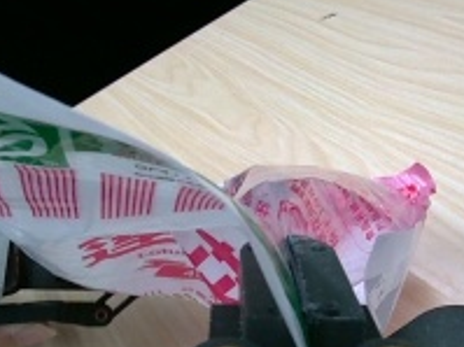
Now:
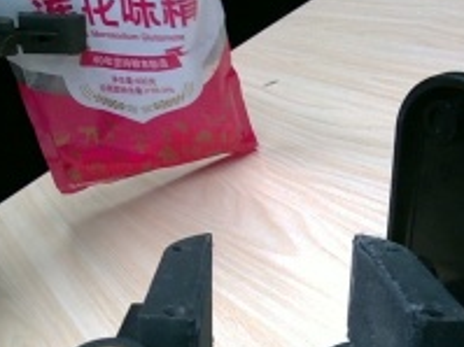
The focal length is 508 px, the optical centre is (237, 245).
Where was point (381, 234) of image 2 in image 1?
[451, 187]
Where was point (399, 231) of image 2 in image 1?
out of view
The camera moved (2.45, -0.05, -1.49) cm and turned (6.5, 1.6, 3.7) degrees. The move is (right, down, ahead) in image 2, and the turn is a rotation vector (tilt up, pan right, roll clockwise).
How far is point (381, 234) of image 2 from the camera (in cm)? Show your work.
Same point in image 1: (451, 187)
Lens distortion: small
Corrected for the turn = (451, 187) rotated by (-6.5, -1.6, -3.7) degrees = (431, 232)
Disparity in x = 431 − 381 = 50 px
Pixels from centre = 431 − 237 = 194 px
Depth = (focal length × move right − pixels from centre × move ahead) / disparity = (508 × 2.45 − 194 × (-1.49)) / 50 = (1244.6 − (-289.06)) / 50 = 1533.66 / 50 = 30.7 cm
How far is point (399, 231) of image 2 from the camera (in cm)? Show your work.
Same point in image 1: out of view, so can't triangulate
Depth ≈ 14.8 cm
